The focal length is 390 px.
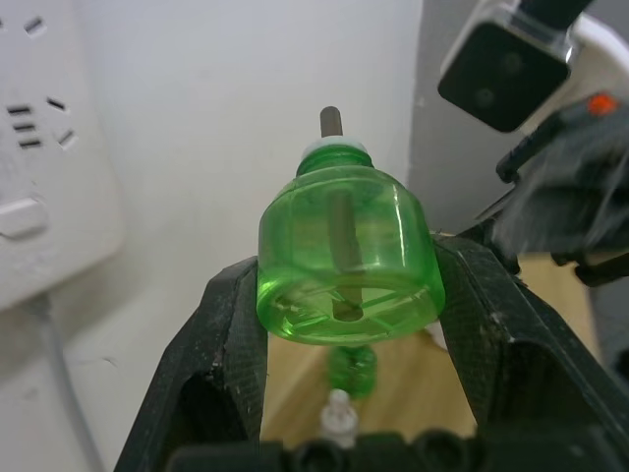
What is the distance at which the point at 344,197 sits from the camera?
0.297 feet

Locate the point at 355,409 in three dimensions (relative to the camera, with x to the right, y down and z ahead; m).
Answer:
(0.033, 0.147, 0.323)

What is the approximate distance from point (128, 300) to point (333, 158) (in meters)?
0.189

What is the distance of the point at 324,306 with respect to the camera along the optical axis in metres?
0.087

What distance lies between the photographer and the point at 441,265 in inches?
3.64

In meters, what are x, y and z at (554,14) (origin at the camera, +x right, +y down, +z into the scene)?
(0.087, -0.080, 0.138)

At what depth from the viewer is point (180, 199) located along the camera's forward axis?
26.1cm

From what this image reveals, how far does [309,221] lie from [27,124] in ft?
0.444

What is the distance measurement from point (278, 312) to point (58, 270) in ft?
0.462

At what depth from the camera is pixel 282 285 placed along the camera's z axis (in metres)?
0.083

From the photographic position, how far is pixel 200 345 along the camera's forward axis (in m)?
0.067

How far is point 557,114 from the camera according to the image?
0.139 m

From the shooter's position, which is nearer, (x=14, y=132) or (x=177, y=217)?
(x=14, y=132)

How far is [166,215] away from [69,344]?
0.306 feet

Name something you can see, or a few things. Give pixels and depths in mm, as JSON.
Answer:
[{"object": "small green bottle", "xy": [346, 258], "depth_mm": 81}]

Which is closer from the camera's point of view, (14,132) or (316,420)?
(14,132)

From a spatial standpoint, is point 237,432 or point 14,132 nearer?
point 237,432

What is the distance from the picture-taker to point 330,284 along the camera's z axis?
0.081 meters
